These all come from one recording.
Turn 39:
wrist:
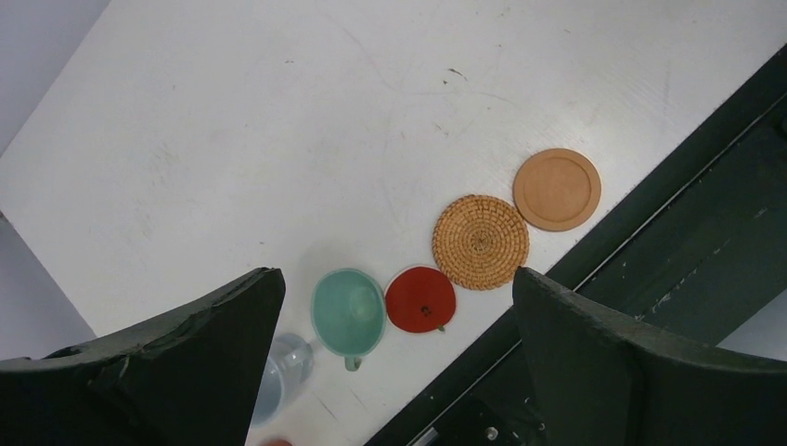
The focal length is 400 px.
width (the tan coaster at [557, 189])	91 millimetres
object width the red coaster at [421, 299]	84 millimetres
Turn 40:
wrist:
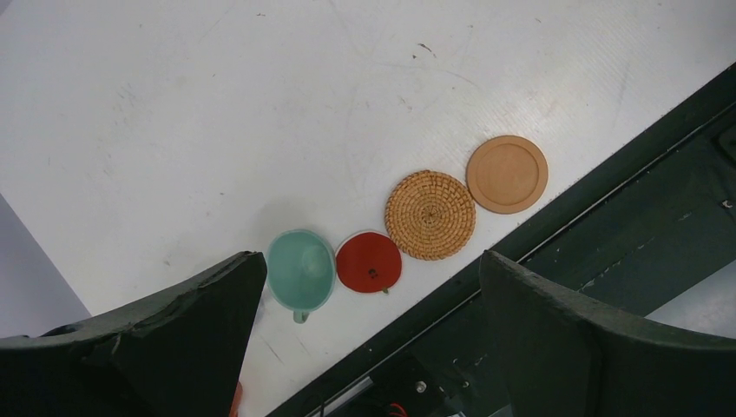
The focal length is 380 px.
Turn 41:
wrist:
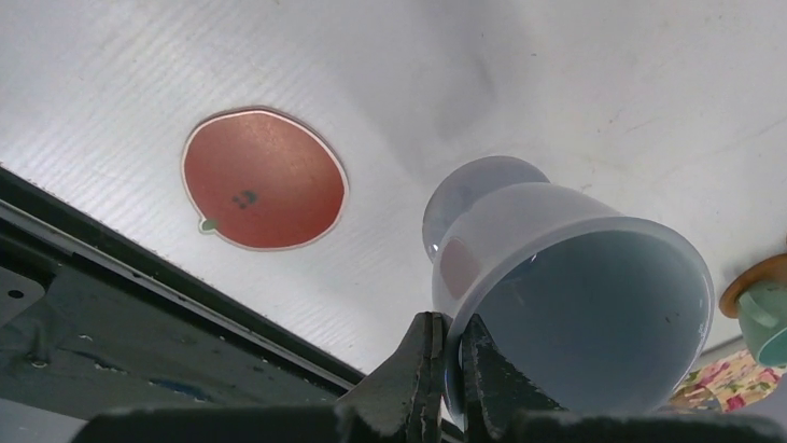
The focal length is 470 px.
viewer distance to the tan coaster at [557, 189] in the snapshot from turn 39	437 millimetres
